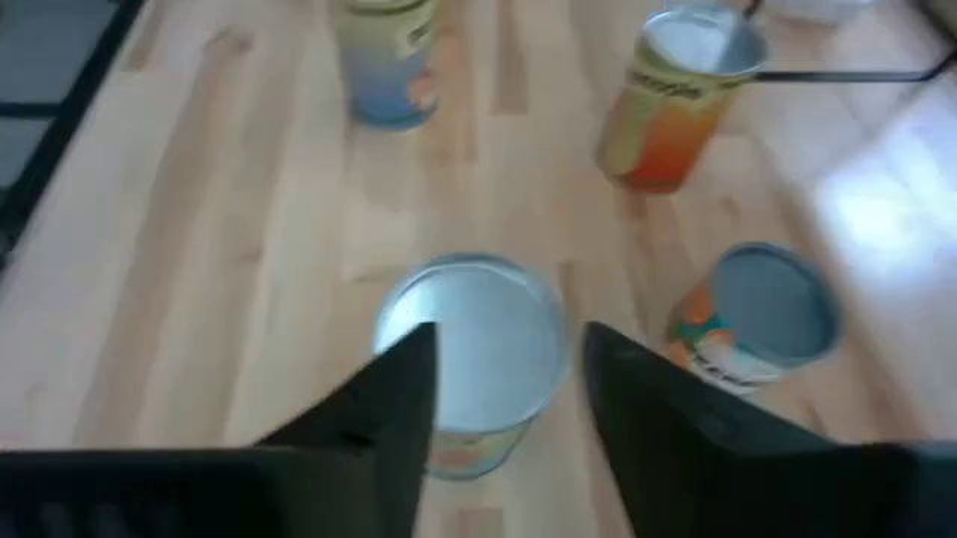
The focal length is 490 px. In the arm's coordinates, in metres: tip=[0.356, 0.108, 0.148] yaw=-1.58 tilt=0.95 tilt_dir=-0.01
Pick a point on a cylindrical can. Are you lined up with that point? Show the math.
Cylindrical can: at (699, 50)
Spot straight below the gripper: (508, 425)
Gap right in the image ≈ 0.111 m
Gap up in the image ≈ 0.204 m
Image right, in the arm's axes = (cos(yaw), sin(yaw)) = (cos(-1.58), sin(-1.58)) = (-0.009, -1.000)
Image up, in the arm's axes = (-sin(yaw), cos(yaw)) = (1.000, -0.009)
Move = gap right · image right + gap up · image up = 0.111 · (-0.009, -1.000) + 0.204 · (1.000, -0.009) = (0.203, -0.113) m
Target = tip + move = (0.356, 0.108) + (0.203, -0.113) = (0.559, -0.005) m
Distance to move = √(0.203² + (-0.113)²) = 0.232 m
Lined up (within 0.02 m)? 0.232 ≥ 0.02, so no
